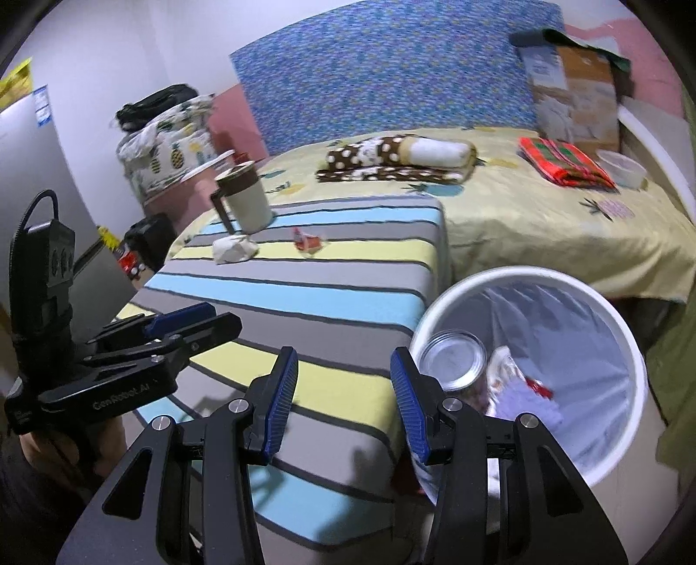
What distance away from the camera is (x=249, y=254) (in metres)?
0.43

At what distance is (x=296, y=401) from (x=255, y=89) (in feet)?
5.77

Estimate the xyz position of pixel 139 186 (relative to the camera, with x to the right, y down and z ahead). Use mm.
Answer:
(-1073, -552, 1062)

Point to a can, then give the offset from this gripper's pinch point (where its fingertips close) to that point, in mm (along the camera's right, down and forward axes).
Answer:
(453,361), offset (80, 15, 45)

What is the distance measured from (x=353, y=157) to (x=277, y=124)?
971 millimetres

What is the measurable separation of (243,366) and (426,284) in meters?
0.22

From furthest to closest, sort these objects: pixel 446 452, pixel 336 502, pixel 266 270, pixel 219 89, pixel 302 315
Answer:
pixel 219 89 > pixel 266 270 > pixel 302 315 > pixel 336 502 > pixel 446 452

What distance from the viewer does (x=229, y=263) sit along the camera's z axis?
450 mm

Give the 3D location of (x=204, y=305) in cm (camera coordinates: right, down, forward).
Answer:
(-10.9, 1.3, 19.6)

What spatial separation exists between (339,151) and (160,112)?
3.192 ft

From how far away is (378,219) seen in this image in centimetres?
42.7

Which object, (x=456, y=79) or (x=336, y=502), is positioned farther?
(x=456, y=79)

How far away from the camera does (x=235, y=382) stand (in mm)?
249

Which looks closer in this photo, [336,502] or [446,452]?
[446,452]

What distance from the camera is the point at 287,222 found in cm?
51.4

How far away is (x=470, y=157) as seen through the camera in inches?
25.92

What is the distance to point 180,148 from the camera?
981 mm

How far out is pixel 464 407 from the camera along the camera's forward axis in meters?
0.07
